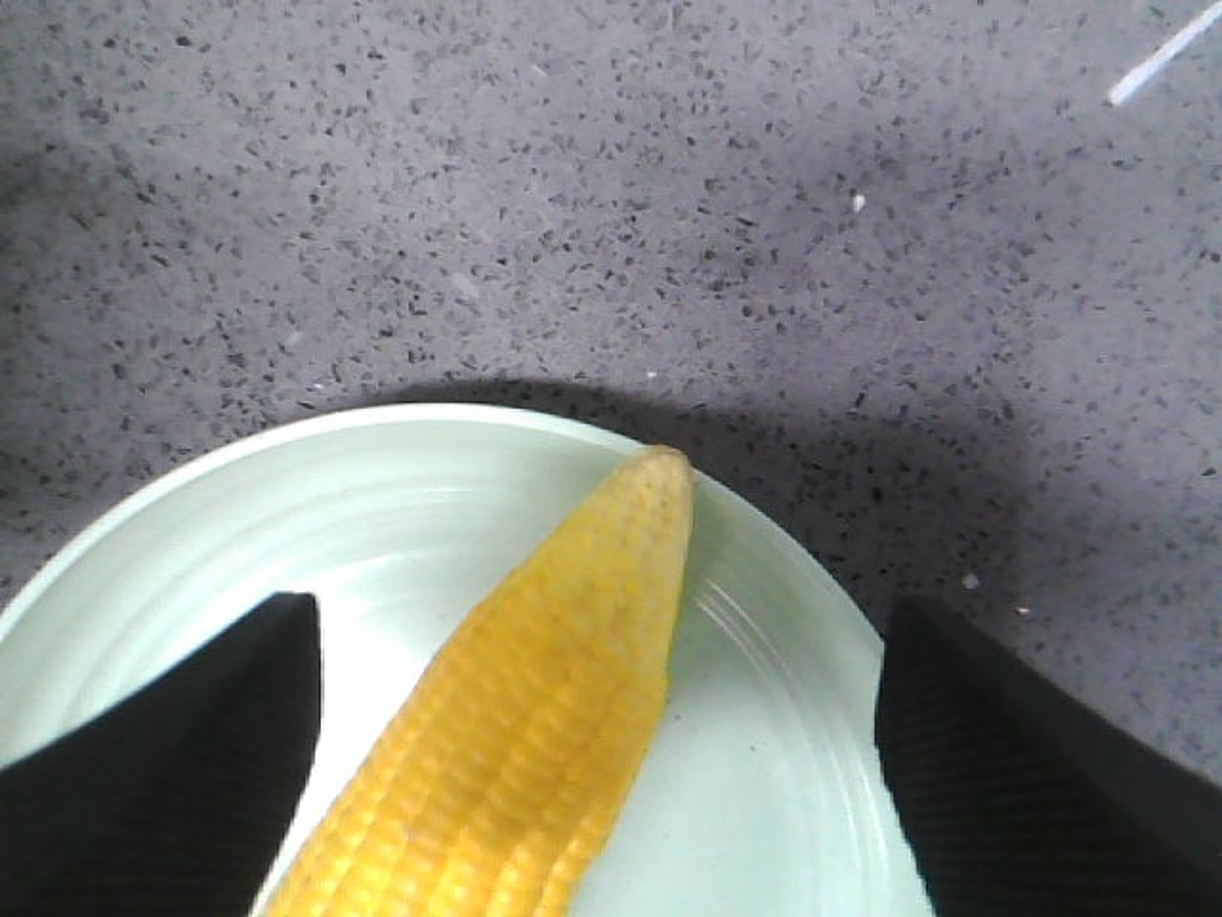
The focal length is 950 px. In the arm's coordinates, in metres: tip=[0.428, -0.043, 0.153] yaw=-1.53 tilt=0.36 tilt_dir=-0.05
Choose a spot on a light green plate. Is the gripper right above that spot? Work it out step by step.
Light green plate: at (392, 514)
Spot straight below the gripper: (600, 625)
Offset right in the picture: about -0.040 m
Offset up in the picture: about 0.013 m
Picture right, in the arm's axes = (cos(yaw), sin(yaw)) = (cos(-1.53), sin(-1.53)) = (0.041, -0.999)
Picture up, in the arm's axes = (-sin(yaw), cos(yaw)) = (0.999, 0.041)
Move = offset right * picture right + offset up * picture up = -0.040 * (0.041, -0.999) + 0.013 * (0.999, 0.041) = (0.011, 0.040) m
Target = tip + move = (0.428, -0.043) + (0.011, 0.040) = (0.439, -0.003) m
Distance to move = sqrt(0.011^2 + 0.040^2) = 0.041 m
Lined up (within 0.02 m)? 0.041 >= 0.02, so no
